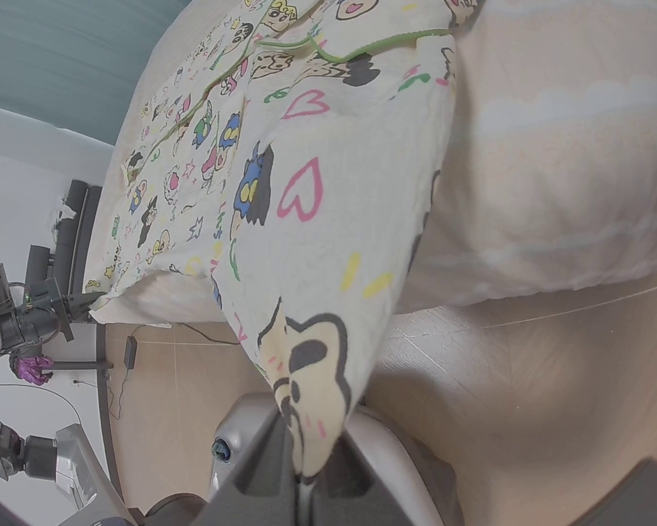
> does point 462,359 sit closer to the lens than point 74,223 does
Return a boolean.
true
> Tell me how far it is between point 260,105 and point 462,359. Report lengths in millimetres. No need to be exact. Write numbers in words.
five hundred twenty-two millimetres
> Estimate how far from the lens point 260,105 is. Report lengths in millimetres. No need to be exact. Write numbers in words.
one hundred thirty-four millimetres
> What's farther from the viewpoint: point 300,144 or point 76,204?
point 76,204
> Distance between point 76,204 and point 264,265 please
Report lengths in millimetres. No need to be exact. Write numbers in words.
two thousand four hundred forty-three millimetres
